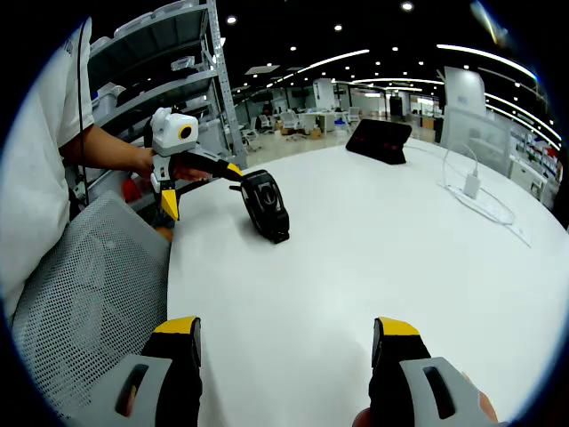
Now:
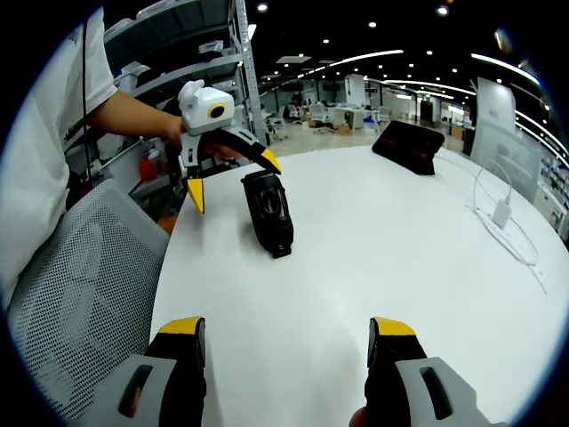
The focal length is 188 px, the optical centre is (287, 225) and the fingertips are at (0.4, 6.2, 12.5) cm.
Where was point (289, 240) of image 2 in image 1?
[286, 228]
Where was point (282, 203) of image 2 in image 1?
[277, 195]
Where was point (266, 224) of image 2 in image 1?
[265, 215]
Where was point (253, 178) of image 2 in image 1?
[249, 177]
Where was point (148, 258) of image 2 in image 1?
[152, 264]
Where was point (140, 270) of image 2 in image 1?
[145, 277]
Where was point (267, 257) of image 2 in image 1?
[268, 244]
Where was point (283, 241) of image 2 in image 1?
[281, 229]
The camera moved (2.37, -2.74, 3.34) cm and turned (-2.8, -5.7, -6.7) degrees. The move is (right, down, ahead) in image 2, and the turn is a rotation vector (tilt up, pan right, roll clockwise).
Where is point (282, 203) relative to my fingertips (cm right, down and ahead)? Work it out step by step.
In image 1: (277, 195)
Lens distortion: small
Without the rotation = (277, 195) rotated by (2.8, 5.7, 6.7) degrees = (300, 186)
Parallax in x = 300 − 282 = 18 px
Pixels from centre = 300 − 287 = 13 px
Depth = (focal length × move right − pixels from centre × move ahead) ÷ parallax = (188 × 2.37 − 13 × 3.34) ÷ 18 = (445.56 − 43.42) ÷ 18 = 402.14 ÷ 18 = 22.3 cm
Right of the camera = (x − centre x) × depth ÷ focal length = (282 − 287) × 22.3 ÷ 188 = -0.6 cm
Down from the camera = (y − centre y) × depth ÷ focal length = (203 − 225) × 22.3 ÷ 188 = -2.6 cm
Offset = (right, down, depth) − fingertips = (-0.6, -2.6, 22.3) − (0.4, 6.2, 12.5) = (-1.0, -8.8, 9.8) cm
Between the fingers? no
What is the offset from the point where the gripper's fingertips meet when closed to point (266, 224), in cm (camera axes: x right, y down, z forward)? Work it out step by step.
In image 1: (265, 215)
Lens distortion: small
Without the rotation = (265, 215) rotated by (2.8, 5.7, 6.7) degrees = (286, 204)
Parallax in x = 286 − 266 = 20 px
Pixels from centre = 286 − 287 = -1 px
Depth = (focal length × move right − pixels from centre × move ahead) ÷ parallax = (188 × 2.37 − (-1) × 3.34) ÷ 20 = (445.56 − (-3.34)) ÷ 20 = 448.9 ÷ 20 = 22.4 cm
Right of the camera = (x − centre x) × depth ÷ focal length = (266 − 287) × 22.4 ÷ 188 = -2.5 cm
Down from the camera = (y − centre y) × depth ÷ focal length = (224 − 225) × 22.4 ÷ 188 = -0.1 cm
Offset = (right, down, depth) − fingertips = (-2.5, -0.1, 22.4) − (0.4, 6.2, 12.5) = (-2.9, -6.3, 9.9) cm
Between the fingers? no
